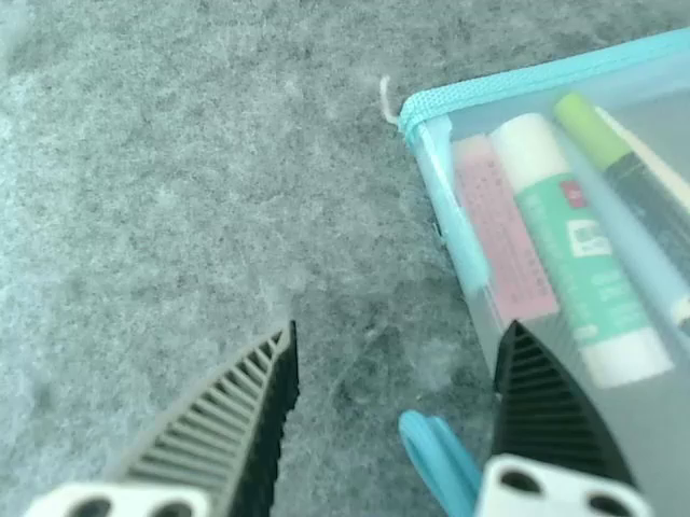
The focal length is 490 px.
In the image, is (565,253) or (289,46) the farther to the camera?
(289,46)

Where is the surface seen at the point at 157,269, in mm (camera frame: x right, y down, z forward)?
(-64, 3, 167)

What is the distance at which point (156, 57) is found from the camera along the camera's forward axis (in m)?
0.190

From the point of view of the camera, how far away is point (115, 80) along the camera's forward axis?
18.9cm

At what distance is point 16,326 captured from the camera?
0.552 feet

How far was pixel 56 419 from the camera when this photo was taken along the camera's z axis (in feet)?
0.520

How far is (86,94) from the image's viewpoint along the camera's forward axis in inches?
7.46

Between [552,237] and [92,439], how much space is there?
15.7cm

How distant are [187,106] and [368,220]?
8.2 centimetres

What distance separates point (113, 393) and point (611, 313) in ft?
0.510

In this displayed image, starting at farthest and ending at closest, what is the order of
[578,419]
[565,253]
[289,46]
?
[289,46] → [565,253] → [578,419]

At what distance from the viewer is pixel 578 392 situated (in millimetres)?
96

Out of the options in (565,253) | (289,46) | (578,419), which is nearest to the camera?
(578,419)

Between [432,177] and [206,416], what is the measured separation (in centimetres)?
9.9

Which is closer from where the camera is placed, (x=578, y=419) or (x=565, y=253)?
(x=578, y=419)

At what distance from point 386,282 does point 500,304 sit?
0.036 metres

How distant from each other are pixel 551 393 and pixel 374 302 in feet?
0.227

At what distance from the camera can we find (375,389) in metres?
0.150

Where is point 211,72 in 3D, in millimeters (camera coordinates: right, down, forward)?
(-50, -72, 185)

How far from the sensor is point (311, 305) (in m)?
0.158

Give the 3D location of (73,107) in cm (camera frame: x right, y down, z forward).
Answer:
(-10.4, -6.0, 18.9)

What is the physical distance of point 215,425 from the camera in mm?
93

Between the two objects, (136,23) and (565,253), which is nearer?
(565,253)
